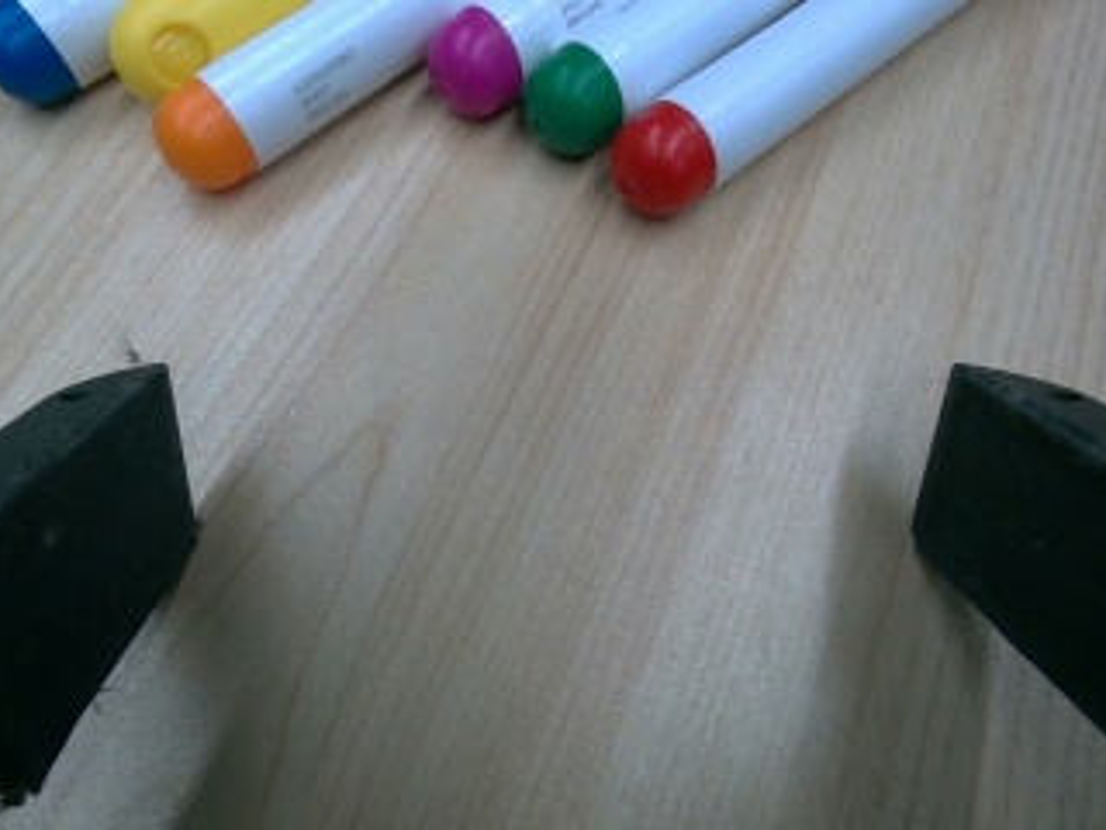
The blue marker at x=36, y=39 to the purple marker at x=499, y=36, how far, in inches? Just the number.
2.7
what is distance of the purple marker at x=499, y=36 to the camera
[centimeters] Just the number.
10.9
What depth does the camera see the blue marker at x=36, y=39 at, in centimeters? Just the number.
11.0
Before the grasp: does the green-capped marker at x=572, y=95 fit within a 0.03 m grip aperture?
yes
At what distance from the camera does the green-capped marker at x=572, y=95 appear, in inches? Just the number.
4.2
